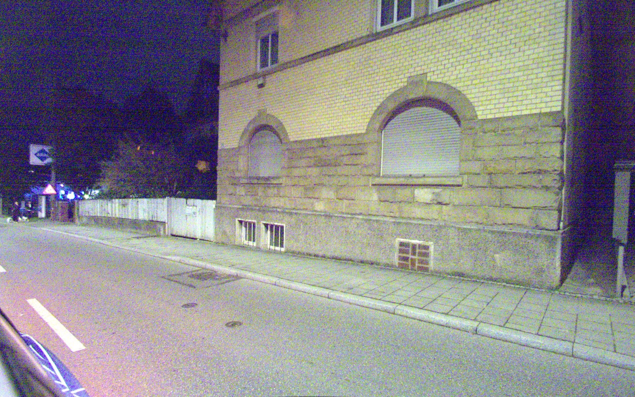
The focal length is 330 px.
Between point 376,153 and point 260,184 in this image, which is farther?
point 260,184

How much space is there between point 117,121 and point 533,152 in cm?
3278

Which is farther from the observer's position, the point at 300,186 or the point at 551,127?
the point at 300,186

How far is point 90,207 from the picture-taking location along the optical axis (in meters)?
20.0

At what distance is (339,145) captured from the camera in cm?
767

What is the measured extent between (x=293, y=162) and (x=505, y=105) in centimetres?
488

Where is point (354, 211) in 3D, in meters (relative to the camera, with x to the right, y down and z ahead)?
(0.92, 0.30, 7.36)

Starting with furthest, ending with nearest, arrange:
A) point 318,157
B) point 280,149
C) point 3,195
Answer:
point 3,195
point 280,149
point 318,157

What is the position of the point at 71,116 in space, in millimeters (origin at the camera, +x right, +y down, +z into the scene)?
(-20467, -6695, 28074)

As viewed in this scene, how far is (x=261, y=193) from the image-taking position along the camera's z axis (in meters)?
9.44

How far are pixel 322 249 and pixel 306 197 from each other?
4.41 ft

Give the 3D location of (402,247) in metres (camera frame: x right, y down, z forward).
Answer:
(1.76, 0.95, 6.49)

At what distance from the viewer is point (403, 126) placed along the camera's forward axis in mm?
6796

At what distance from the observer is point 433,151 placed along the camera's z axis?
6402mm

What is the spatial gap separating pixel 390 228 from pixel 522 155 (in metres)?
2.59

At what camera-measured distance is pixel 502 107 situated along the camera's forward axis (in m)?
5.44

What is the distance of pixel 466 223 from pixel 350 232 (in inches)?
97.6

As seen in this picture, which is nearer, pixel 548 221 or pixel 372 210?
pixel 548 221

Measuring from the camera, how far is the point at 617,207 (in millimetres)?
9724

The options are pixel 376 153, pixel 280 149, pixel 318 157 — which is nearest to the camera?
pixel 376 153

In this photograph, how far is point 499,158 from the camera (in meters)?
5.46

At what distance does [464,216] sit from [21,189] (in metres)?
48.0

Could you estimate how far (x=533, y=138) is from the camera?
5145 millimetres
